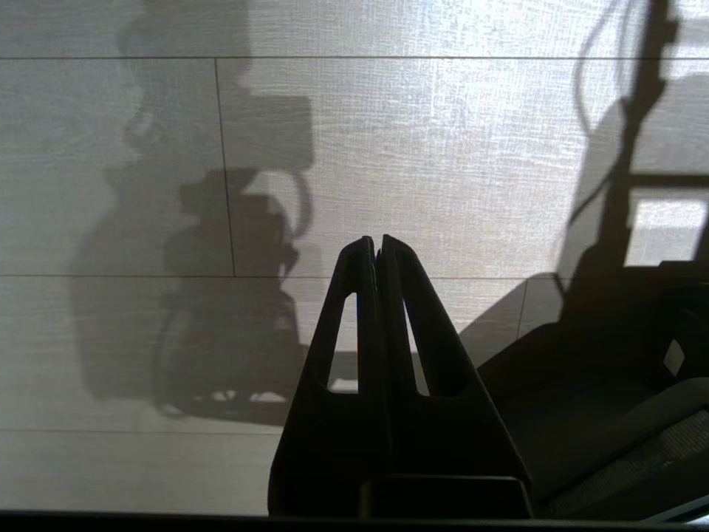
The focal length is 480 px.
> Camera distance of point [567, 267]?
roughly 18.0 inches
> Determine whether point [349, 82] or point [219, 358] is closer to the camera.
point [349, 82]
> What's the camera's distance to point [134, 301]?
roughly 18.3 inches
> I need to know if point [124, 97] is closer than 7.3 inches to the camera.
no
> What's the camera depth reading for point [164, 168]?
roughly 16.3 inches
> What's the distance to point [327, 200] from the camera position?
roughly 16.9 inches
